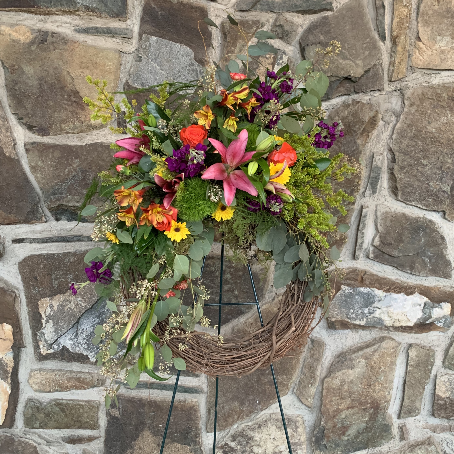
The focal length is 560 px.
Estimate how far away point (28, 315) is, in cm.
167.2
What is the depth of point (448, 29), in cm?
151.2
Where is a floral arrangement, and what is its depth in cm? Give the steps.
Position in the image: (207, 195)
Endpoints: (98, 362), (332, 43)
Span in the image = sqrt((332 - 98)**2 + (362 - 43)**2) = 396 px
Actual span ~ 83.3 cm
Distance = focal length * actual span / span in the image = 560 * 83.3 / 396 = 117.8 cm
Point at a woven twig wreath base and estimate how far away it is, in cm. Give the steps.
Position in the image: (252, 343)
Endpoints: (185, 362), (315, 316)
Span in the image = sqrt((315 - 185)**2 + (362 - 316)**2) = 138 px
Actual span ~ 30.9 cm
Distance = focal length * actual span / span in the image = 560 * 30.9 / 138 = 125.4 cm
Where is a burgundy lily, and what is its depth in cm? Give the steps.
Position in the image: (230, 165)
Endpoints: (229, 204), (243, 129)
Span in the image = sqrt((243 - 229)**2 + (204 - 129)**2) = 76 px
Actual span ~ 14.8 cm
Distance = focal length * actual span / span in the image = 560 * 14.8 / 76 = 109.1 cm
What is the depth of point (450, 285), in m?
1.627
